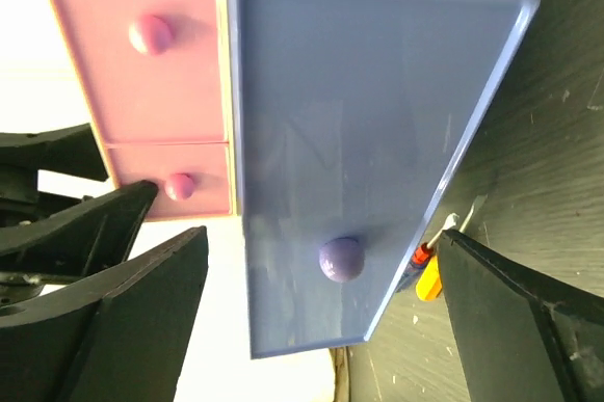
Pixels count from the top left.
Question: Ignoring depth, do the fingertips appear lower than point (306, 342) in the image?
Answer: no

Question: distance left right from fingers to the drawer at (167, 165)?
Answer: 10.7 centimeters to the left

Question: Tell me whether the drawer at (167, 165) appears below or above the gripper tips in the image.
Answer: above

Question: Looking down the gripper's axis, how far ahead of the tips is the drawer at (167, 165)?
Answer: ~10.7 centimeters

